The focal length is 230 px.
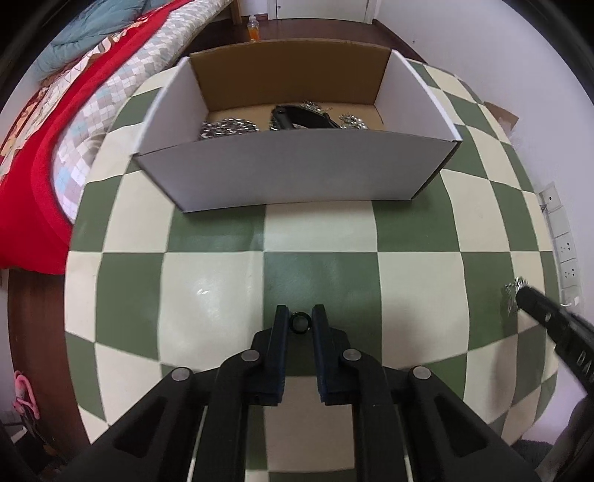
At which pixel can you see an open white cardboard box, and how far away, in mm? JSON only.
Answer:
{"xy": [297, 171], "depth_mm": 121}

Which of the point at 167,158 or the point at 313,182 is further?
the point at 313,182

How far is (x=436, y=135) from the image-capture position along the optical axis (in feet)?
0.356

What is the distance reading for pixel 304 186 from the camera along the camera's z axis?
0.451 feet

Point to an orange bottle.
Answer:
[253, 27]

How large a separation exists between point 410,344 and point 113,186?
0.948 ft

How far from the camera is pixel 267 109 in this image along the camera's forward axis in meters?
0.184

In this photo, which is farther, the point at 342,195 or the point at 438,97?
the point at 438,97

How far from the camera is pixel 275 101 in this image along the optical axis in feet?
0.603

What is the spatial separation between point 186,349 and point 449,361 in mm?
185

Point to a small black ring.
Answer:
(300, 322)

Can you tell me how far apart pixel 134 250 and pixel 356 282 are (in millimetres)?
168

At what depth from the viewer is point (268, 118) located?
0.592 ft

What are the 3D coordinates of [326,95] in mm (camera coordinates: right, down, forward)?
(27, -150, 180)

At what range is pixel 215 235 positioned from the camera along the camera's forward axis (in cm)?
15.0

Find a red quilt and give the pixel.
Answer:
(33, 174)

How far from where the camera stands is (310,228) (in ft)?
0.497

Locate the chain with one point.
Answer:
(512, 294)

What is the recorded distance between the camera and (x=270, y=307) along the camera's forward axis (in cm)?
13.7

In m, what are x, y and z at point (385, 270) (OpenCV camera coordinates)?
(0.058, 0.013, 0.144)

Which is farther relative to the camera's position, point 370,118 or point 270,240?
point 370,118

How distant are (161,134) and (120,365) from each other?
6.75 inches
